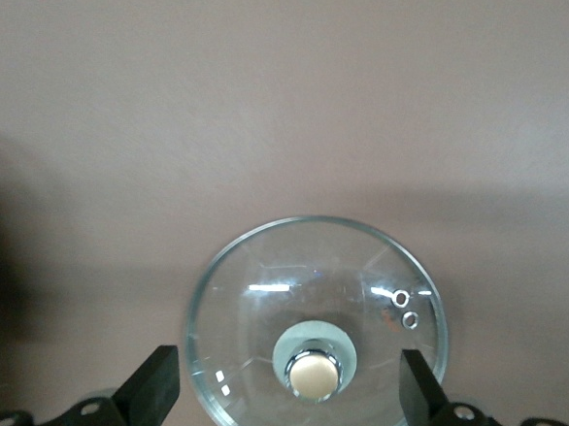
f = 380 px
- Where do I need to move, side to side and up and down, to be pointing at the brass knob?
A. right 1.2 cm; up 5.7 cm B. right 1.2 cm; down 5.7 cm
- B
- Is the brass knob beyond where the jaws end up after a 6.6 cm advance along their pointing direction?
A. Yes B. No
- A
